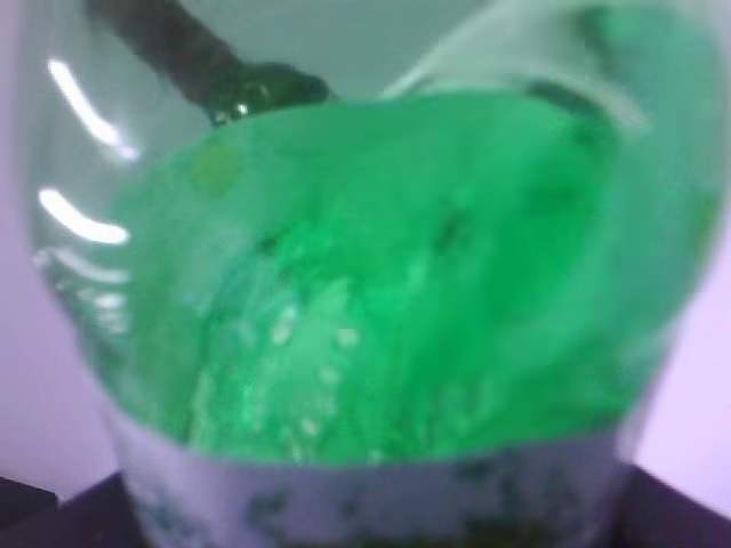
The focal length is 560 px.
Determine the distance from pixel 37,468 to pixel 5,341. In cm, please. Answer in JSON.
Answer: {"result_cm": 13.7}
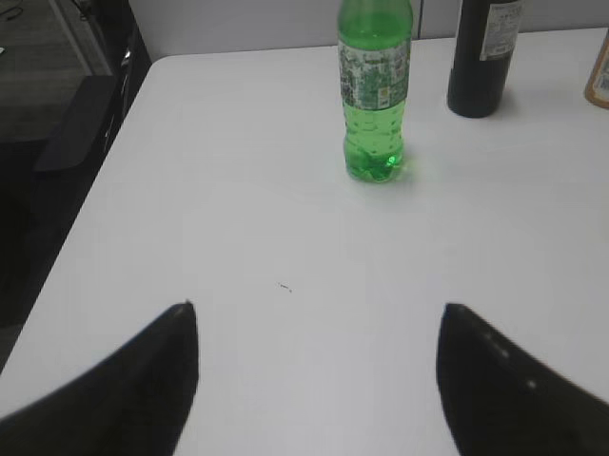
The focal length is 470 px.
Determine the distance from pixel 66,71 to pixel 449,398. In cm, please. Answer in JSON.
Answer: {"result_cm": 241.2}
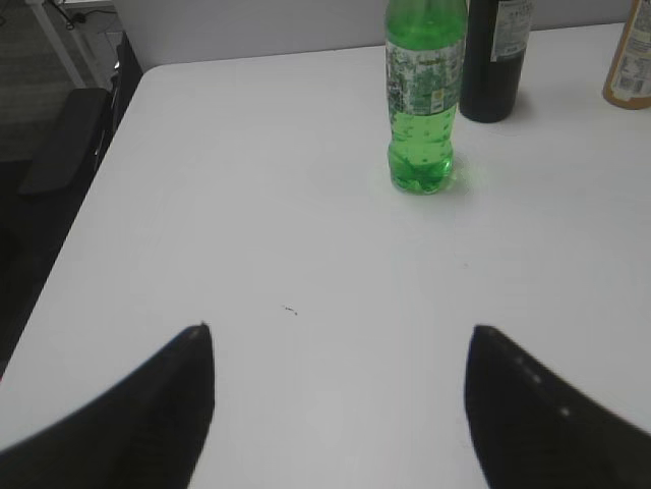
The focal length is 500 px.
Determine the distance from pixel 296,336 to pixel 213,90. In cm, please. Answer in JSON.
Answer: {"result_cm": 36.8}
